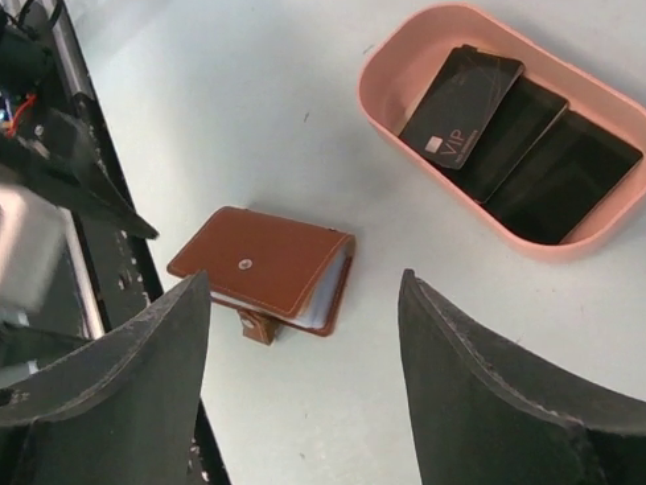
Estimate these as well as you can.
After exchanging the two side halves of this picture, would the left half contain the dark card @ [477, 77]? yes
If a spotlight crossed the photo starting at the right edge, would it light the dark card @ [477, 77] after or before lighting the centre? before
